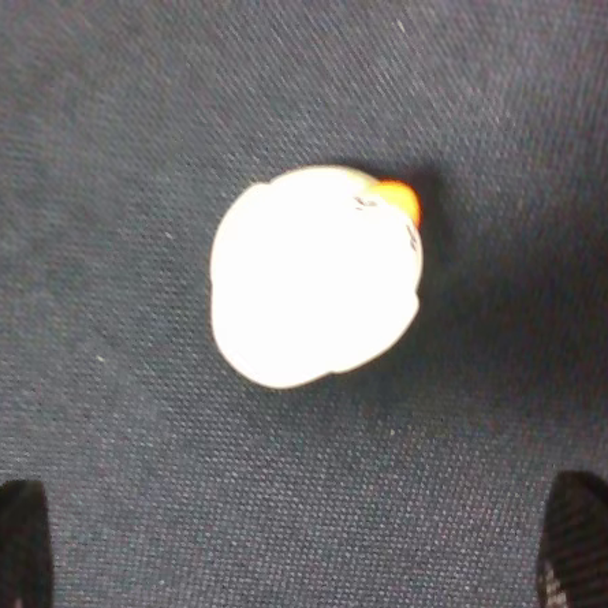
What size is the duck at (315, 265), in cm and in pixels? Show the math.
True size ~ 4.6 cm
Edges: (313, 167), (319, 379)
Size in the image = sqrt((319 - 313)**2 + (379 - 167)**2) = 212 px
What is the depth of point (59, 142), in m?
0.189
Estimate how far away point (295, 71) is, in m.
0.185
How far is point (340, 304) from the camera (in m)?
0.159
